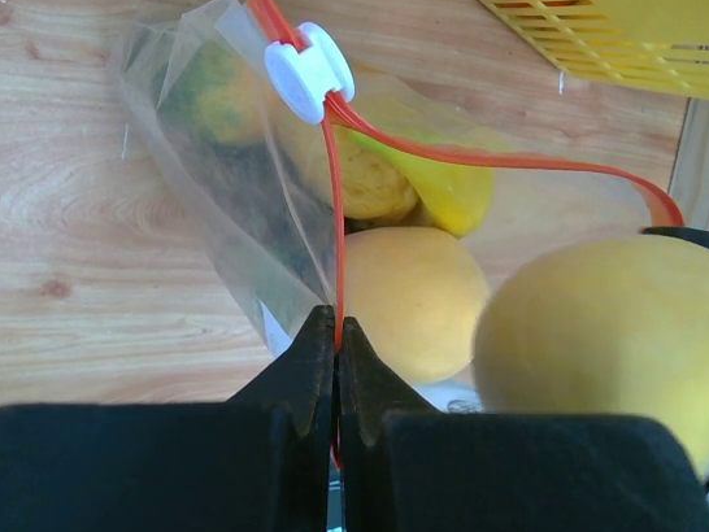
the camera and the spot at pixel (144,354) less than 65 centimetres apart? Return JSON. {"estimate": true}
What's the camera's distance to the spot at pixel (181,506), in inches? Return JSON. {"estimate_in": 1.2}
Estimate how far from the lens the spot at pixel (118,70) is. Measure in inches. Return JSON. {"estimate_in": 11.6}
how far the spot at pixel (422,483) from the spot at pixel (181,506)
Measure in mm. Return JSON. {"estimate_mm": 15}
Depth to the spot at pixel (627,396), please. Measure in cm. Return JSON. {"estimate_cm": 10.1}
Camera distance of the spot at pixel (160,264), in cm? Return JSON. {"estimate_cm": 33.9}
